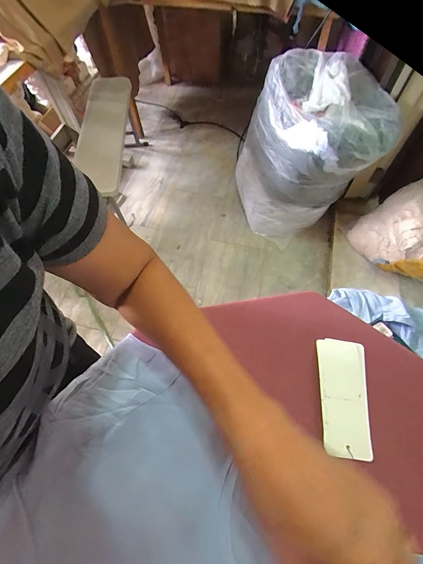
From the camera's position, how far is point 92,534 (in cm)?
25.3

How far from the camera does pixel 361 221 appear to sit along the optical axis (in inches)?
52.86

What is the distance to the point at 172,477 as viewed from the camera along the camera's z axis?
271mm

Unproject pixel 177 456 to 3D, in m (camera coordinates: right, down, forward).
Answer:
(-0.035, 0.178, 0.279)

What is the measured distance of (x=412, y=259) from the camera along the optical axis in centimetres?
104.6

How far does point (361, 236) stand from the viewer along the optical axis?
4.359 ft

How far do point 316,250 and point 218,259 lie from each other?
20.50 inches

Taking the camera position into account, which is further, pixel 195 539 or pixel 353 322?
pixel 353 322

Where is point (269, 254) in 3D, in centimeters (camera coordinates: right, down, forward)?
(30.0, -14.3, 141.8)

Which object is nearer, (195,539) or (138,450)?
(195,539)

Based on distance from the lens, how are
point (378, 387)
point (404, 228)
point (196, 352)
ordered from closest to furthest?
1. point (196, 352)
2. point (378, 387)
3. point (404, 228)

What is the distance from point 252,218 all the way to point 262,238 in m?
0.12

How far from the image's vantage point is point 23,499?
0.26 m

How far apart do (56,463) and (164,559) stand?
13.6cm

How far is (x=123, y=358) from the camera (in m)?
0.34

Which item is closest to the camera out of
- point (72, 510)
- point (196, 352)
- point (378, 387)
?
point (196, 352)

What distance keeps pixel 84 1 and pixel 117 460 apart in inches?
62.96

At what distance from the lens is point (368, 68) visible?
107.9cm

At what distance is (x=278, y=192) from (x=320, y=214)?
31.0 centimetres

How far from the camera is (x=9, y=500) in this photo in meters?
0.26

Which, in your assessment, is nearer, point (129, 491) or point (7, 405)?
point (7, 405)

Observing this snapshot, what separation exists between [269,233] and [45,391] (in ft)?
4.43

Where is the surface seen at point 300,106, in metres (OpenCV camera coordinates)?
(0.321, -0.637, 0.992)
